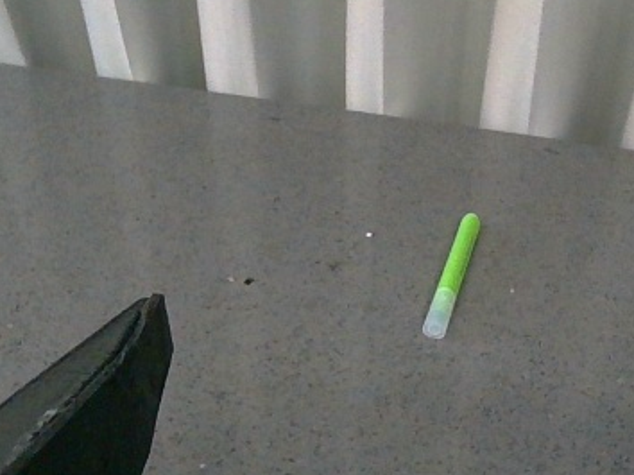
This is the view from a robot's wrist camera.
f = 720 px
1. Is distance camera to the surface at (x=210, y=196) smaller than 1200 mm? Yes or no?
Yes
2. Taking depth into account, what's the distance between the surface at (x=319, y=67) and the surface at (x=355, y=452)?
470 mm
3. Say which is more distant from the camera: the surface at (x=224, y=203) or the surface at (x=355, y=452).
The surface at (x=224, y=203)
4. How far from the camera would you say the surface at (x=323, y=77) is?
773 mm
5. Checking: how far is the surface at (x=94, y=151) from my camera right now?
691 mm
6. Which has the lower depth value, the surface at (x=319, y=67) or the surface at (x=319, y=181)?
The surface at (x=319, y=181)
